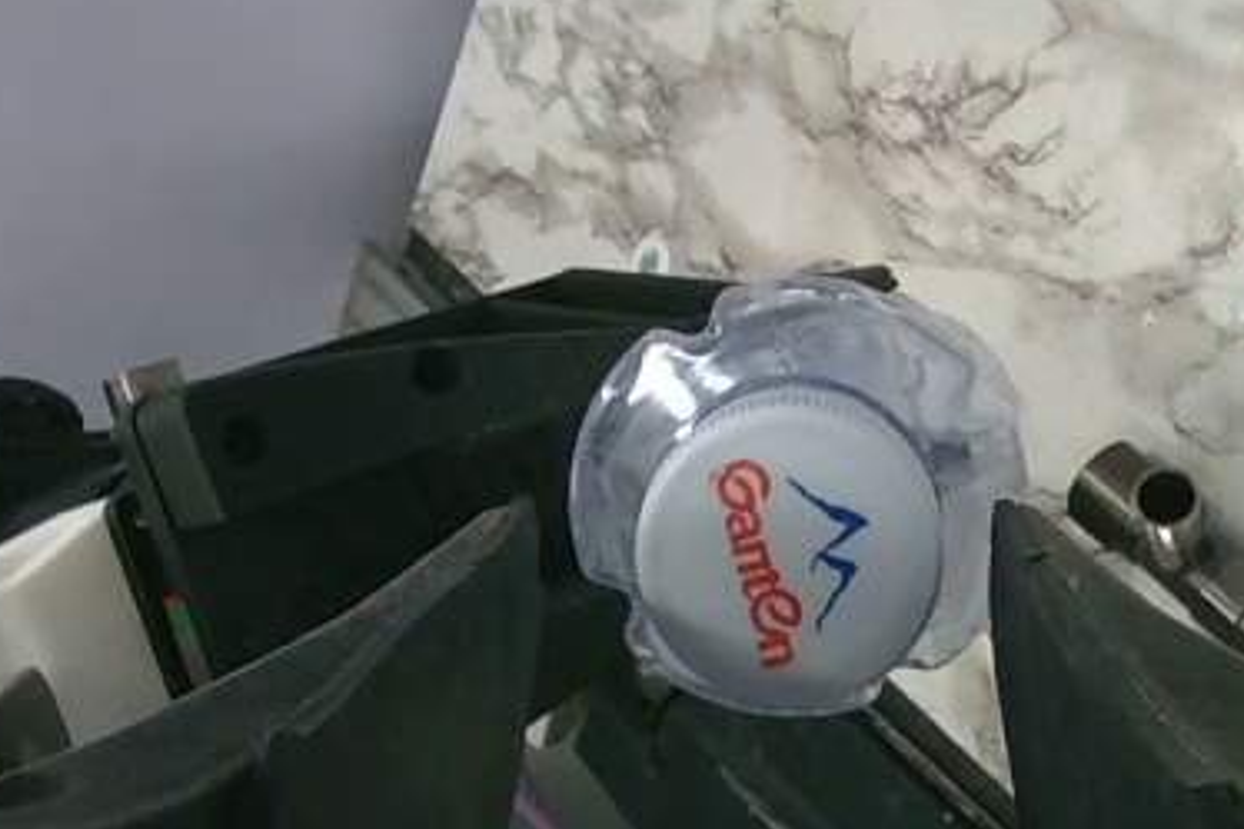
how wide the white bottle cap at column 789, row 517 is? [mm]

31 millimeters

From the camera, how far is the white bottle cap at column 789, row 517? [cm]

13.0 centimeters

